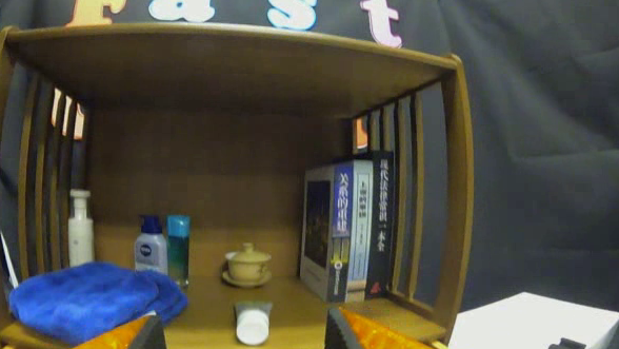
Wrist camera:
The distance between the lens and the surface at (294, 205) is 73.8 centimetres.
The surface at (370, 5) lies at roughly 118.4 centimetres from the camera.
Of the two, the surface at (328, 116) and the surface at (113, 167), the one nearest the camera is the surface at (113, 167).
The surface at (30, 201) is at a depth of 37.1 centimetres.
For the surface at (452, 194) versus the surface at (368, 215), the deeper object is the surface at (368, 215).
